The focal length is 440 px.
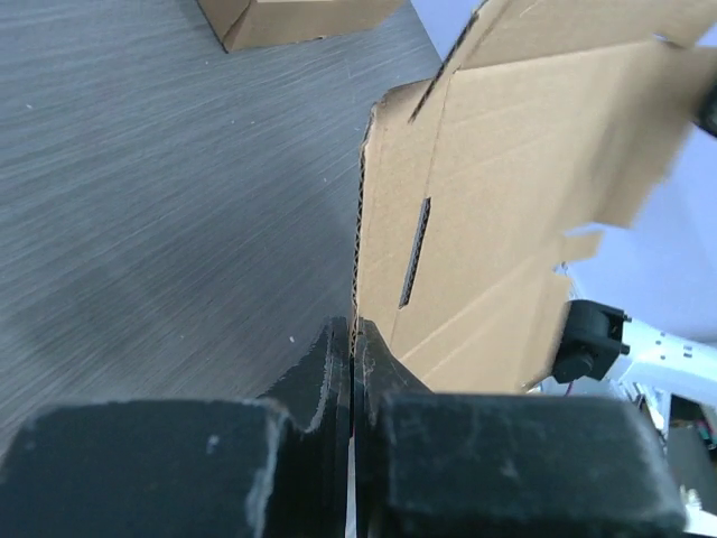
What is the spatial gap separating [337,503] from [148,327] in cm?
27.8

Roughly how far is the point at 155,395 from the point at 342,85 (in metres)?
0.391

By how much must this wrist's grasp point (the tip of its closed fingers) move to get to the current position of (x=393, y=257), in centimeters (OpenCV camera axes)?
(1.6, -2.3, 1.0)

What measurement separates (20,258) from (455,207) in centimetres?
26.2

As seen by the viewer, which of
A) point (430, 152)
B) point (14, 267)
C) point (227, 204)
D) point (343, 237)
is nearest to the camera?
point (430, 152)

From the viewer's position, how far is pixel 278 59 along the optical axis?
456 mm

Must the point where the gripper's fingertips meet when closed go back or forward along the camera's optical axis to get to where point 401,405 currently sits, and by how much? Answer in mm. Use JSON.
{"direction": "back", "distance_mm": 115}

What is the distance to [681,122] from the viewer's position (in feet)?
0.972

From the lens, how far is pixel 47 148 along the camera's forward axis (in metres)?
0.291

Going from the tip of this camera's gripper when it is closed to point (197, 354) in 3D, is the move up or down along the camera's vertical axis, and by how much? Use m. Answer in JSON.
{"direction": "down", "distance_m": 0.044}

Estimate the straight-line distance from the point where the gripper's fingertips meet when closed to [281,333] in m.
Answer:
0.242

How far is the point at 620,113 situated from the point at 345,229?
0.266m

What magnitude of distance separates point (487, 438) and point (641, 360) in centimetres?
54.1

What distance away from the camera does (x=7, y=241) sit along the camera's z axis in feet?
0.869

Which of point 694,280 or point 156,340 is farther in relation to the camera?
point 694,280

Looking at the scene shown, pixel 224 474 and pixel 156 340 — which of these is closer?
pixel 224 474

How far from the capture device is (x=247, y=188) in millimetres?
392

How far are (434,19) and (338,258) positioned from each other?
1.597ft

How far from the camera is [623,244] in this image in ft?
2.459

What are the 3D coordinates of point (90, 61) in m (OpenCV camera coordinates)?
(-0.201, -0.157, 0.324)

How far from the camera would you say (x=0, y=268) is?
10.23 inches

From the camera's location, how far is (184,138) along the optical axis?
0.362 metres

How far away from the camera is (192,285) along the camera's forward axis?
0.337m

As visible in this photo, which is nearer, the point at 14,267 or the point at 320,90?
the point at 14,267

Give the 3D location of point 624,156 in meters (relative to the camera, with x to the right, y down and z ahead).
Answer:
(0.187, -0.081, 0.307)

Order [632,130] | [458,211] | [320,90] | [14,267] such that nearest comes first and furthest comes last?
[458,211], [14,267], [632,130], [320,90]

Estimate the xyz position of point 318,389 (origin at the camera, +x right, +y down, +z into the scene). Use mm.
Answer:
(-8, 22, 83)
